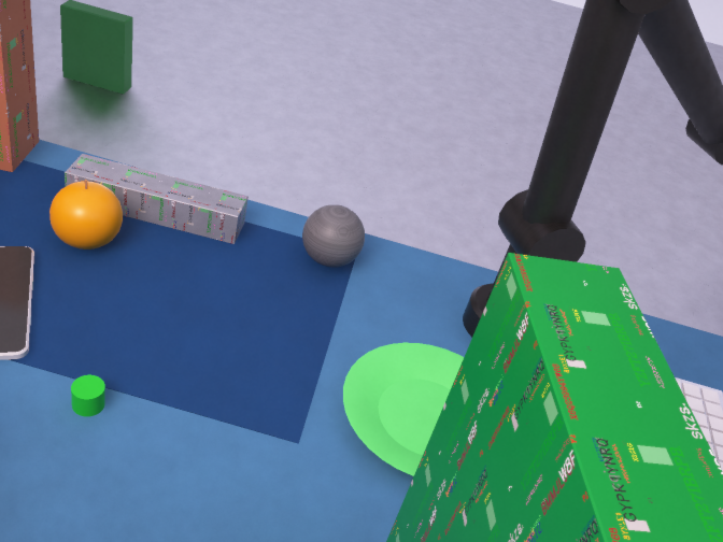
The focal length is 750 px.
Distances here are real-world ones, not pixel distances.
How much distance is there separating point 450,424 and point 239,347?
30.3cm

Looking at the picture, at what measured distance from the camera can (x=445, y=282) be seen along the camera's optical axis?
837mm

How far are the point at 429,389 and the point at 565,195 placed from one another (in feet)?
0.698

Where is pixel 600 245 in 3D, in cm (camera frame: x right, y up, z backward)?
(82.1, 8.7, -261.1)

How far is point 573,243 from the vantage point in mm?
689

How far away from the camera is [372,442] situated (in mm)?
621

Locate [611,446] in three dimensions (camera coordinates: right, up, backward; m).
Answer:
(0.096, -0.068, -0.292)

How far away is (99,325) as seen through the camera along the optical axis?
2.215 feet

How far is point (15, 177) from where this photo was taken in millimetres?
817

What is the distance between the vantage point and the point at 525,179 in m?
2.871

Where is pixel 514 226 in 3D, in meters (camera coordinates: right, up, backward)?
(0.142, 0.041, -0.703)

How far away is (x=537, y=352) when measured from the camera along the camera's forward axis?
0.332m

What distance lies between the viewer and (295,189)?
248.2cm

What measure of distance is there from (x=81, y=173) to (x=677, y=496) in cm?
67.8

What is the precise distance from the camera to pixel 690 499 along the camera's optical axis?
28.0 cm

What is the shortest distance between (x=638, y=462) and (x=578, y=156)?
0.392 meters
